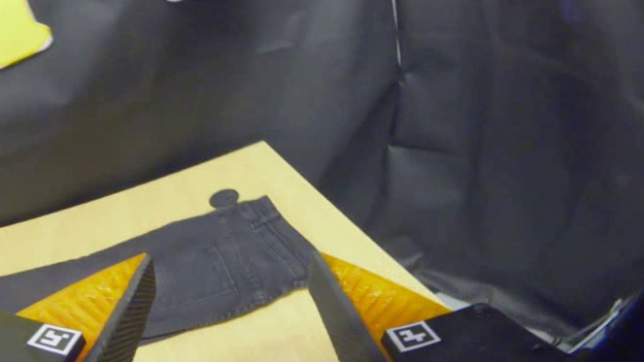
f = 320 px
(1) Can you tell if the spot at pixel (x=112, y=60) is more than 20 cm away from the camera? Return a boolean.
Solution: true
